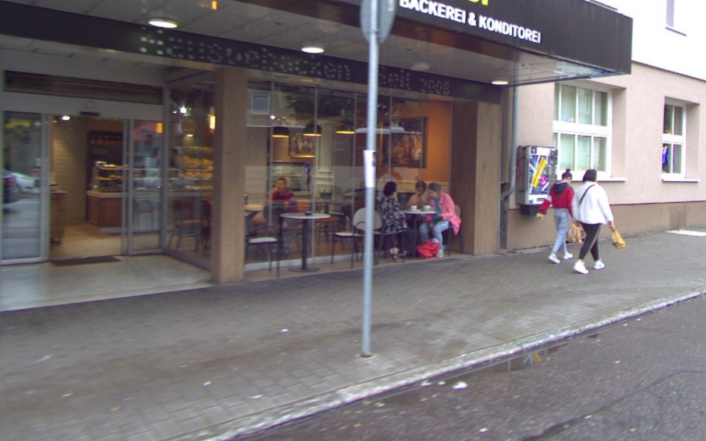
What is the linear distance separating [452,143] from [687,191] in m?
8.07

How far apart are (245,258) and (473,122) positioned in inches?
175

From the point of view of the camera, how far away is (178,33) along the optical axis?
6.56m

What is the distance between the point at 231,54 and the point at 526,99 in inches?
227

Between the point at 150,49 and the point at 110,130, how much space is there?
878 centimetres

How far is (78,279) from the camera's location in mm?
7384

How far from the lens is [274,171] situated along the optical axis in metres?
15.3

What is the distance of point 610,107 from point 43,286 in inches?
457

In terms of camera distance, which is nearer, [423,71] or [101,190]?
[423,71]

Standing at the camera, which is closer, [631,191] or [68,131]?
[631,191]

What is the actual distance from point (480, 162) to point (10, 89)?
725cm

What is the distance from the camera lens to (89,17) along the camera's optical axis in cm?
603

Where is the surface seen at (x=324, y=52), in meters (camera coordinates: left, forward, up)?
(0.38, 7.70, 2.19)

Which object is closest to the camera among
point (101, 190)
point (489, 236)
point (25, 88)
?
point (25, 88)

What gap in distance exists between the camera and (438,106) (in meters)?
11.2

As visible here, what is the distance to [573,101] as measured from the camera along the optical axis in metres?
12.1

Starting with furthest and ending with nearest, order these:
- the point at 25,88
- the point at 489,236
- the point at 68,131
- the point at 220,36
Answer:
1. the point at 68,131
2. the point at 489,236
3. the point at 25,88
4. the point at 220,36

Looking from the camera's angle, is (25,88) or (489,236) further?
(489,236)

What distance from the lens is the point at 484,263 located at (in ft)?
29.7

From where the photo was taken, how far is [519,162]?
10.3 m

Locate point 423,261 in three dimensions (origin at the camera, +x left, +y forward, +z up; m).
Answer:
(-1.14, 9.15, -0.61)

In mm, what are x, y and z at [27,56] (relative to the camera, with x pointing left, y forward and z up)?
(4608, 8321, 2257)

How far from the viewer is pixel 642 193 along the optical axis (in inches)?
515
